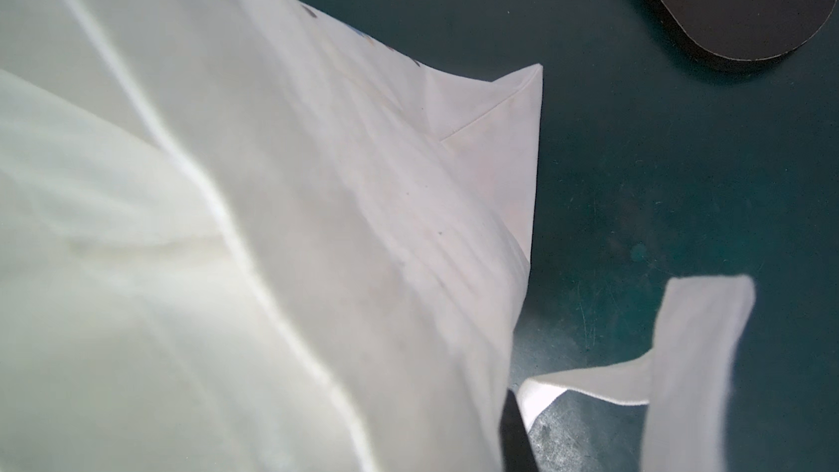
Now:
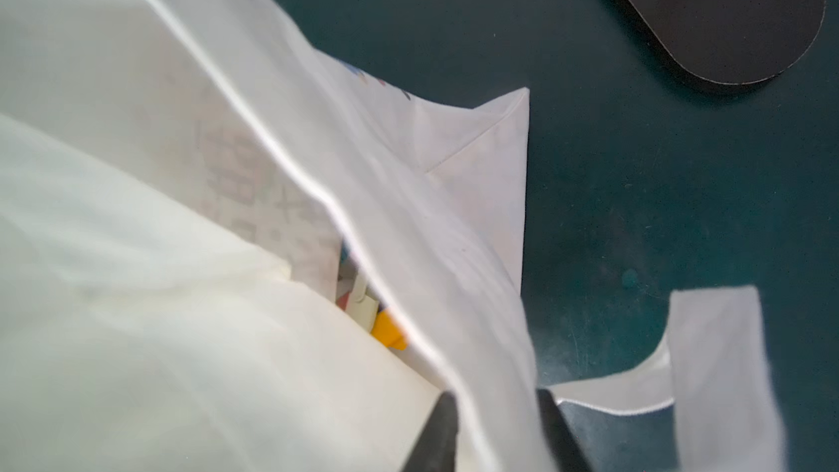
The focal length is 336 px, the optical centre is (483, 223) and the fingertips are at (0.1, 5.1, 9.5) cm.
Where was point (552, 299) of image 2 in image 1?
[560, 273]
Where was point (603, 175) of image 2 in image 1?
[615, 151]
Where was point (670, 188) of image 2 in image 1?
[681, 164]
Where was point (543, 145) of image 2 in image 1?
[556, 121]
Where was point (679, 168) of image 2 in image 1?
[691, 145]
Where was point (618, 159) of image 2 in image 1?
[629, 135]
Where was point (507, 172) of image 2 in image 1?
[520, 147]
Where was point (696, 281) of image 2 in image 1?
[703, 259]
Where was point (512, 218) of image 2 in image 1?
[523, 191]
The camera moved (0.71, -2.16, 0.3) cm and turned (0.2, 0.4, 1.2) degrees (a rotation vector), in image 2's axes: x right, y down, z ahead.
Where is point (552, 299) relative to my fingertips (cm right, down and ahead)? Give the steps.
Same point in image 1: (560, 273)
Lens distortion: small
Corrected for the turn = (560, 273) rotated by (-0.2, -0.4, -1.2) degrees = (559, 273)
Parallax in y = 273 − 299 = -26 px
Pixels from centre = 273 − 223 = 50 px
Depth = (focal length × move down − pixels from centre × move ahead) ÷ parallax = (336 × (-2.16) − 50 × 0.3) ÷ (-26) = (-725.76 − 15) ÷ (-26) = -740.76 ÷ (-26) = 28.5 cm
Right of the camera ≈ 5.8 cm
Down from the camera ≈ 6.1 cm
From the fingertips = (right, down, depth) − fingertips = (5.8, 6.1, 28.5) − (0.1, 5.1, 9.5) = (5.7, 1.0, 19.0) cm
Between the fingers? no
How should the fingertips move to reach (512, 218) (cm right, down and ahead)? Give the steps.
Same point in image 1: (523, 191)
Lens distortion: small, but non-square pixels can throw off triangulation
Depth by eye ≈ 30.4 cm
Right of the camera = (x − centre x) × depth ÷ focal length = (512 − 483) × 30.4 ÷ 336 = 2.6 cm
Down from the camera = (y − centre y) × depth ÷ focal length = (218 − 223) × 30.4 ÷ 336 = -0.5 cm
From the fingertips = (right, down, depth) − fingertips = (2.6, -0.5, 30.4) − (0.1, 5.1, 9.5) = (2.5, -5.6, 20.9) cm
Between the fingers? no
